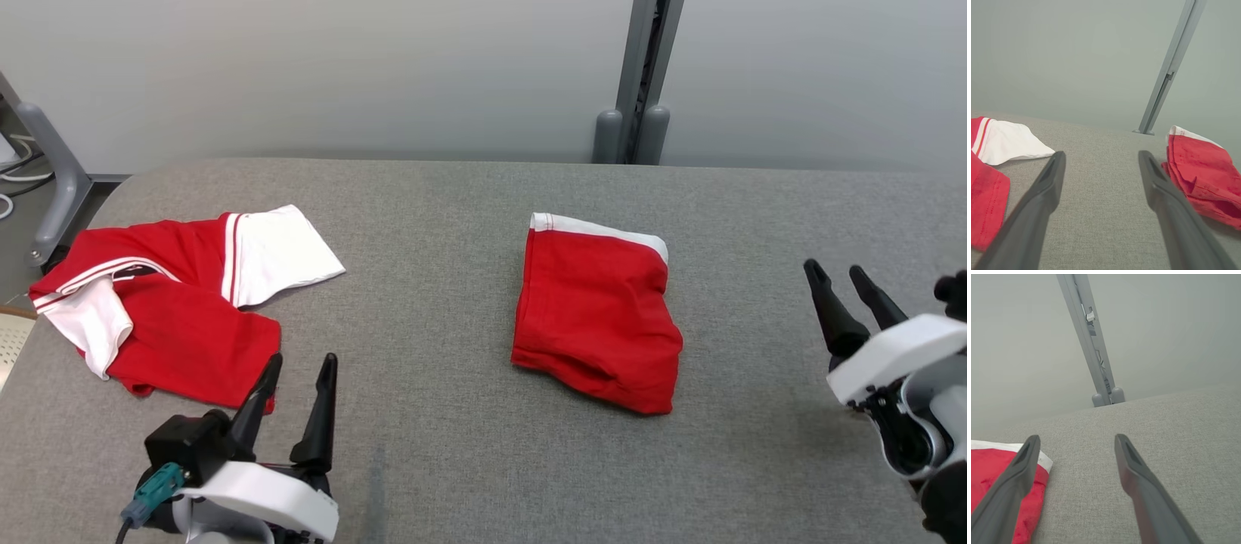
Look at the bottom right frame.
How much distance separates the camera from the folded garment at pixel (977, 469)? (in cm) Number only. 22.1
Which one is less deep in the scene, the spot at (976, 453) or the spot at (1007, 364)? spot at (976, 453)
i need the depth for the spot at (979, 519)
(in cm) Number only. 5.2
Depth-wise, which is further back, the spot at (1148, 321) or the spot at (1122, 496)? spot at (1148, 321)
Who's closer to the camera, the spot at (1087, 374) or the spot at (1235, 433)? spot at (1235, 433)
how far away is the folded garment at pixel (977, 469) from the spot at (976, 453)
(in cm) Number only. 2.4
